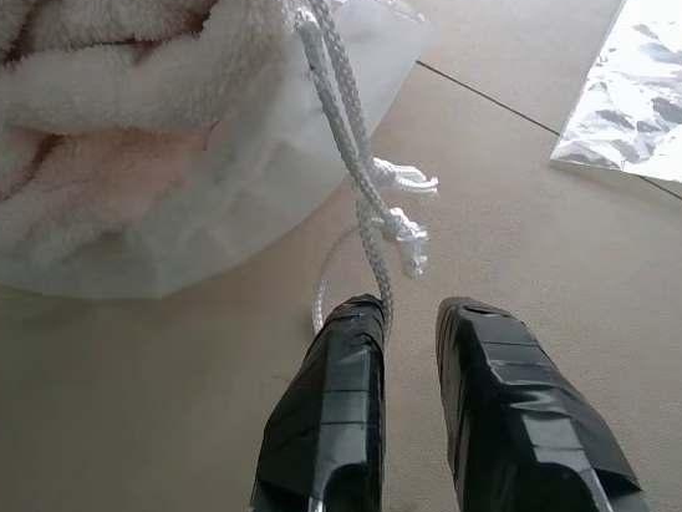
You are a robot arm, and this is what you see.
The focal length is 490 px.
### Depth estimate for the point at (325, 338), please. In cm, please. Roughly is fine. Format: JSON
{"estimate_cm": 8}

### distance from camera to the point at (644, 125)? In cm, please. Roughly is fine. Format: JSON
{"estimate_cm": 18}

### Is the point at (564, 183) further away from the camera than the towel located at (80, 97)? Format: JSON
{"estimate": true}

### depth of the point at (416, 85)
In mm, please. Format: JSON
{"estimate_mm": 212}

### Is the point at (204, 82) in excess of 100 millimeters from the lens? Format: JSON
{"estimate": false}

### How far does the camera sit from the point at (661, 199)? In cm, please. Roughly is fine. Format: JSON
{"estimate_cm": 17}

